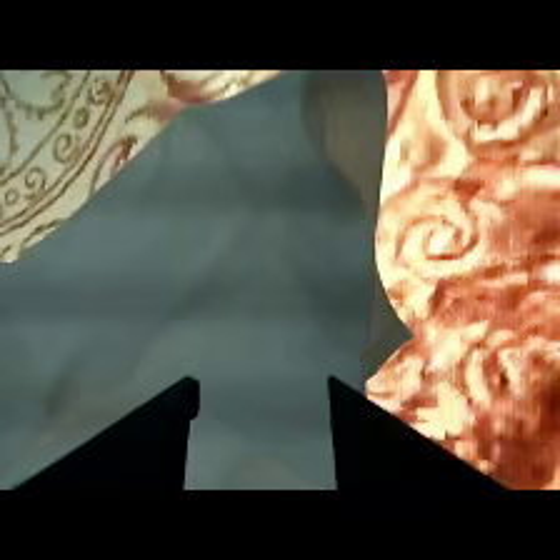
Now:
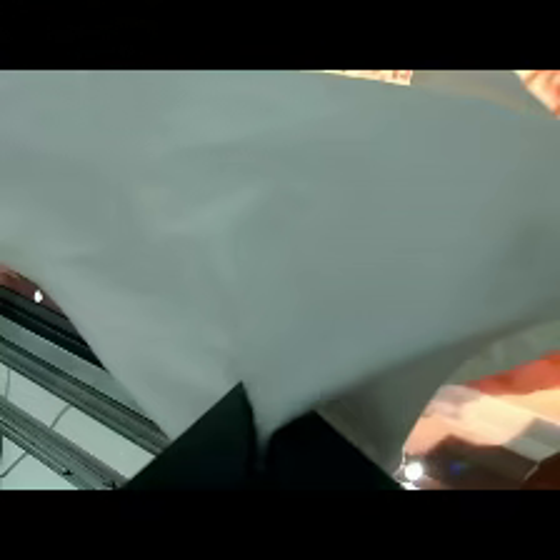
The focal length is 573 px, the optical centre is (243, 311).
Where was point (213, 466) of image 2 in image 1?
on the gripper
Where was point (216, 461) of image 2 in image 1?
on the gripper
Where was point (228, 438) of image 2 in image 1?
on the gripper
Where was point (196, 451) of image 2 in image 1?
on the gripper
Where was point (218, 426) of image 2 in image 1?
on the gripper
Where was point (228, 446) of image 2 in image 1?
on the gripper
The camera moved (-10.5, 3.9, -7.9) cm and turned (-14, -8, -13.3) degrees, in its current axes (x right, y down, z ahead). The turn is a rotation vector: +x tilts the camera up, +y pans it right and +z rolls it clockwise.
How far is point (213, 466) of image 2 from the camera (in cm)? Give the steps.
Match in image 1: it moves with the camera, so can't triangulate
Depth by eye ≈ 11.0 cm
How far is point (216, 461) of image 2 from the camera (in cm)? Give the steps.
Match in image 1: it moves with the camera, so can't triangulate
Depth by eye ≈ 11.3 cm
